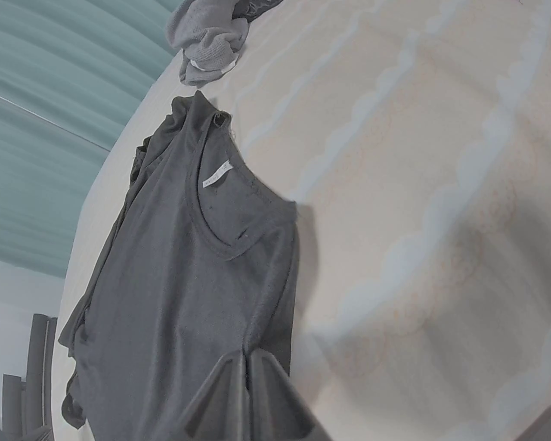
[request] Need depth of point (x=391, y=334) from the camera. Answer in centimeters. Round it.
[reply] 8 cm
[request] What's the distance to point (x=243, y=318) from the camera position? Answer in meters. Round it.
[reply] 0.12 m
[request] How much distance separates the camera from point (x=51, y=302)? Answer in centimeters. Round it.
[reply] 148 cm
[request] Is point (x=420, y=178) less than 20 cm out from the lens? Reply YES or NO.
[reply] YES
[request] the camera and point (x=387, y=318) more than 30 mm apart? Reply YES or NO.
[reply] YES
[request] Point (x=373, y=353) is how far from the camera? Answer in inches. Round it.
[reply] 3 in
